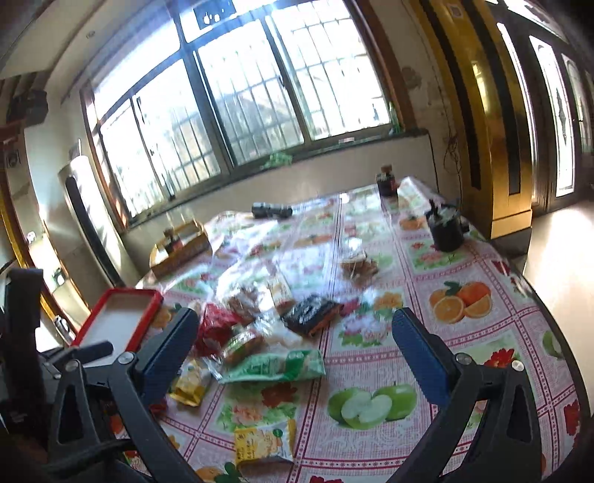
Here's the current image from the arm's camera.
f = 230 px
Estimate the distance between the camera and the long green packet located at (x=275, y=366).
A. 0.23 m
B. 0.12 m
C. 0.06 m
D. 0.03 m
A
Does the point at (x=375, y=157) fall at a range of less than 2.8 m from the camera?
A. No
B. Yes
B
Which has the larger depth value, the point at (x=315, y=395) or the point at (x=298, y=158)?
A. the point at (x=298, y=158)
B. the point at (x=315, y=395)
A
